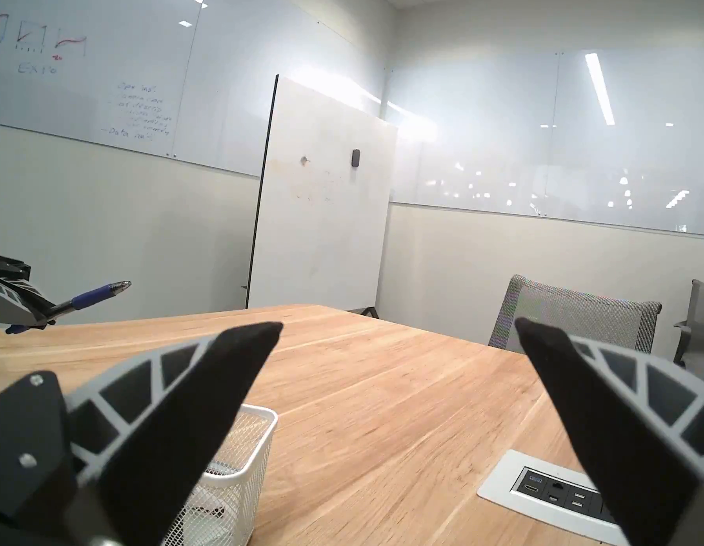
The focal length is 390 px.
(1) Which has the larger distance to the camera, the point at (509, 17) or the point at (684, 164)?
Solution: point at (509, 17)
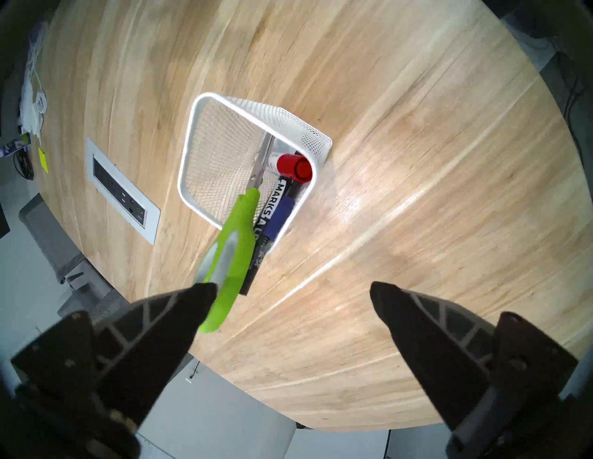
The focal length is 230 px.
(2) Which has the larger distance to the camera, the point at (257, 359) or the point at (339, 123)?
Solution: point at (257, 359)
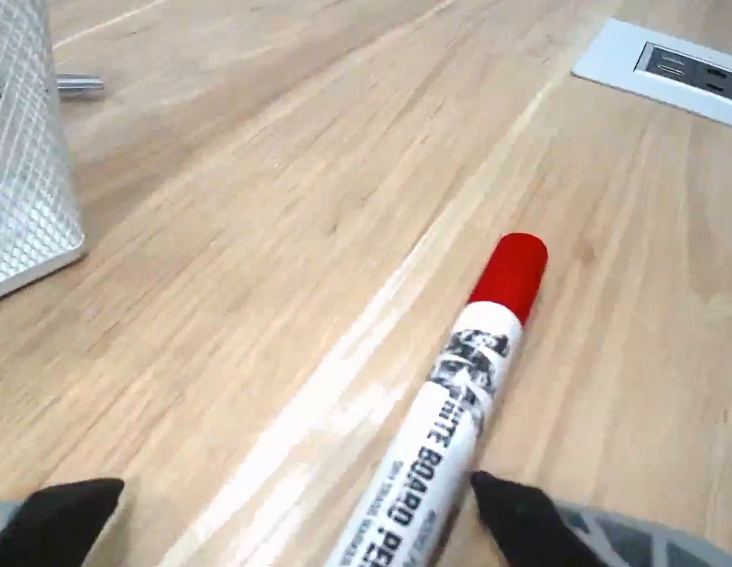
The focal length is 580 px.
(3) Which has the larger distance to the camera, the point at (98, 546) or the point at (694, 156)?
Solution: point at (694, 156)
